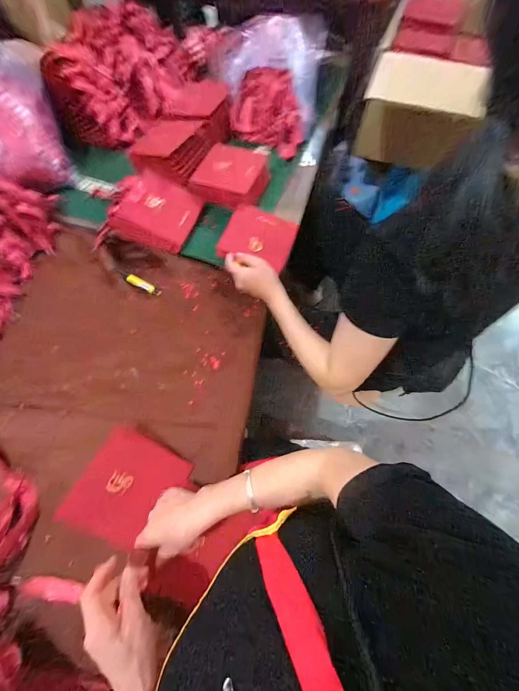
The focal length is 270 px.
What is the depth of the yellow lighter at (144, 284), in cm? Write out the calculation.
Opposite edges: (124, 276), (159, 294)
Actual size ≈ 8.1 cm
Size in the image = √((159 - 124)² + (294 - 276)²) = 39 px
Distance = focal length × actual size / size in the image = 270 × 8.1 / 39 = 56.1 cm
